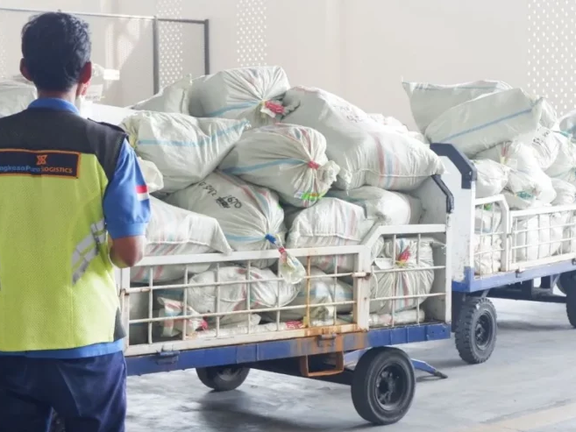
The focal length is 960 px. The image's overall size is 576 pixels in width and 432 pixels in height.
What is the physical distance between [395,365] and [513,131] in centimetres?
223

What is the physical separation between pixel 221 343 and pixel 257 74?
55.8 inches

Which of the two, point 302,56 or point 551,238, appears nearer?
point 551,238

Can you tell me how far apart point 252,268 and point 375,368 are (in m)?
0.85

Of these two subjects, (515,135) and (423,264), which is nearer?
(423,264)

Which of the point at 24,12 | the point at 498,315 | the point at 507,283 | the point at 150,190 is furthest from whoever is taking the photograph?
the point at 24,12

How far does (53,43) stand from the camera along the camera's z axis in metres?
2.00

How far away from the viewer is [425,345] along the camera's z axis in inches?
252

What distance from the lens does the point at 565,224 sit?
6458 millimetres

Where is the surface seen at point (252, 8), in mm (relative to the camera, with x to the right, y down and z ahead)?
(-488, -2819, 13058)

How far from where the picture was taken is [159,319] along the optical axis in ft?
11.3

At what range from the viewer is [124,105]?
13.3m

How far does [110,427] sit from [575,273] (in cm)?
554

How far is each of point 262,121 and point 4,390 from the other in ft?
8.34

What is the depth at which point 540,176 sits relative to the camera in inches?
242

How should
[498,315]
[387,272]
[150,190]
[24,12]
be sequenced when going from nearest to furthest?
1. [150,190]
2. [387,272]
3. [498,315]
4. [24,12]

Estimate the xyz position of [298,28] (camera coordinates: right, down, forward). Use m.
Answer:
(0.14, -2.41, 12.37)

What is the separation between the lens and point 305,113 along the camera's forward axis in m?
4.48

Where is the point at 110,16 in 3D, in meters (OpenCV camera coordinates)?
(-2.07, -2.32, 11.20)

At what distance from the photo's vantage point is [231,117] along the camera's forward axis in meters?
4.35

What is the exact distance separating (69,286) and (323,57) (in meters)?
10.3

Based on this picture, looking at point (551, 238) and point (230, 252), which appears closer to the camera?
point (230, 252)

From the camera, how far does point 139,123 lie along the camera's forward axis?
3.68 meters
